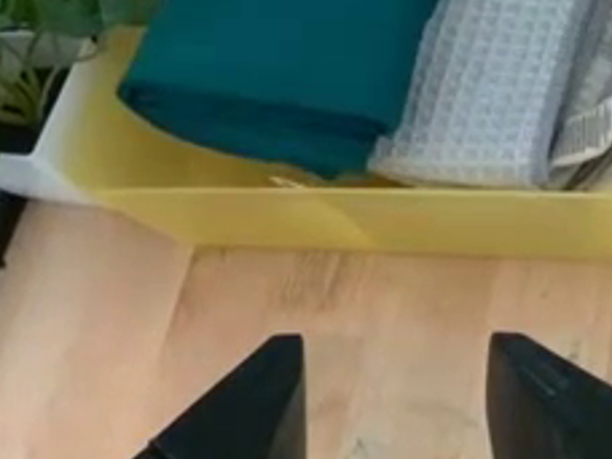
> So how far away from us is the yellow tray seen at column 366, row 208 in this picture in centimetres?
Roughly 32.2 cm
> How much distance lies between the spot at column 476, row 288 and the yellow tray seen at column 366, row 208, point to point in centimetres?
Roughly 5.9 cm
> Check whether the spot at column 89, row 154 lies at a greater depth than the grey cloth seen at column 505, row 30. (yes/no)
Yes
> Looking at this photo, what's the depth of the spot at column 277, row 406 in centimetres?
Roughly 8.4 cm
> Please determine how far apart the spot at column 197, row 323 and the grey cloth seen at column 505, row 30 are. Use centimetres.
Roughly 18.0 cm
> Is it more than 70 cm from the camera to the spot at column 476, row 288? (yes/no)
No
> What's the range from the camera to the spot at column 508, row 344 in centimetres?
Roughly 10.2 cm
